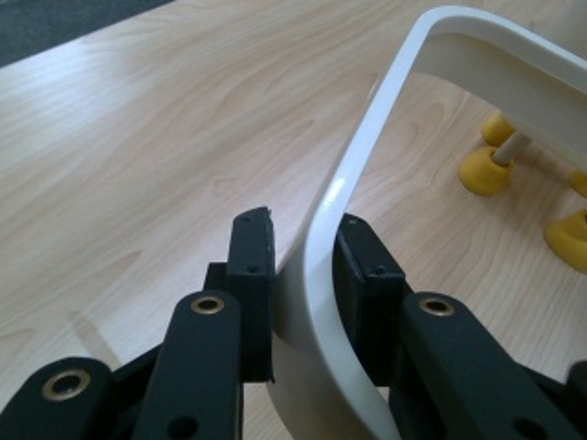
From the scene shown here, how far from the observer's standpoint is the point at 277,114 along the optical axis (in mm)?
325

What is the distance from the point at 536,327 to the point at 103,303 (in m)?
0.279

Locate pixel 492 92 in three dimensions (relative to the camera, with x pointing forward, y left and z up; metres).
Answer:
(0.200, -0.096, 0.062)

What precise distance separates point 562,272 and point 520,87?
17.8cm

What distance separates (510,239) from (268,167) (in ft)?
0.626

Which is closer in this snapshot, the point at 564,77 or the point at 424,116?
the point at 564,77

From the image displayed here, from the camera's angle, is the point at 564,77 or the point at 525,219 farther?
the point at 525,219

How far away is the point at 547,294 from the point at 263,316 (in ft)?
0.942

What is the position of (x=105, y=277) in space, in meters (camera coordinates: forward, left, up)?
(0.227, 0.112, -0.034)

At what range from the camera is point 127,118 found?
289 millimetres

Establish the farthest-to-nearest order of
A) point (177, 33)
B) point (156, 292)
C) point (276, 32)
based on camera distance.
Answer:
point (276, 32) > point (177, 33) > point (156, 292)

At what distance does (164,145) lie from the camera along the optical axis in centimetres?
28.4

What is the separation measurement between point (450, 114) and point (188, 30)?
25.1cm

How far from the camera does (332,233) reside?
0.087 meters

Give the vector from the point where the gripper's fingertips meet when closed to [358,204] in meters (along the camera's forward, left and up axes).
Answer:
(0.185, -0.046, 0.018)

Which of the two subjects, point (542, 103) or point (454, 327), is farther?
point (542, 103)

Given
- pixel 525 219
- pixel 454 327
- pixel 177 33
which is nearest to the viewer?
pixel 454 327

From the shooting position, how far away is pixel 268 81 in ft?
1.124

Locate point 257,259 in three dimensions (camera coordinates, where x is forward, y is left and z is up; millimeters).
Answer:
(82, 8, -8)

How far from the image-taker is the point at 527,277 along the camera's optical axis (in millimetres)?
298

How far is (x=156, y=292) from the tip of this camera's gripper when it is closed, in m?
0.148

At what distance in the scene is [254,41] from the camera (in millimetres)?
366

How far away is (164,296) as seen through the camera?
23.0cm

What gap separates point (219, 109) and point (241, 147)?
0.138 feet

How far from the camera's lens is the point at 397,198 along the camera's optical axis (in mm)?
309

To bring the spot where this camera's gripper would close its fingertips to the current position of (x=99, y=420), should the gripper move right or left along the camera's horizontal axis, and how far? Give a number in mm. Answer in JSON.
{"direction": "left", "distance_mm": 28}

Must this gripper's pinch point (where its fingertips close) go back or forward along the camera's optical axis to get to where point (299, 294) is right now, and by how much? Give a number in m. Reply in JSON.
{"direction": "back", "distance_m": 0.033}
